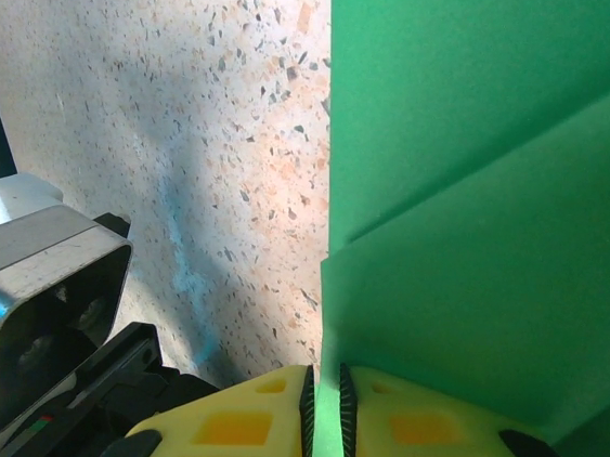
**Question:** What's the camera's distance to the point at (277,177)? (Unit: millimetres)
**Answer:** 105

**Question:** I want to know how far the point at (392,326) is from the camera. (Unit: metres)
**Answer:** 0.081

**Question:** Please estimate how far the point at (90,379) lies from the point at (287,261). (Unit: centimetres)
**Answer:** 9.3

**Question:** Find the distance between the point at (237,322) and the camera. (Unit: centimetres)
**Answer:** 14.9

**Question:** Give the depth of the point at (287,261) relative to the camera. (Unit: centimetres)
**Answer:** 11.3

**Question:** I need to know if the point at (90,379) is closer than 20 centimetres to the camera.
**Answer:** yes

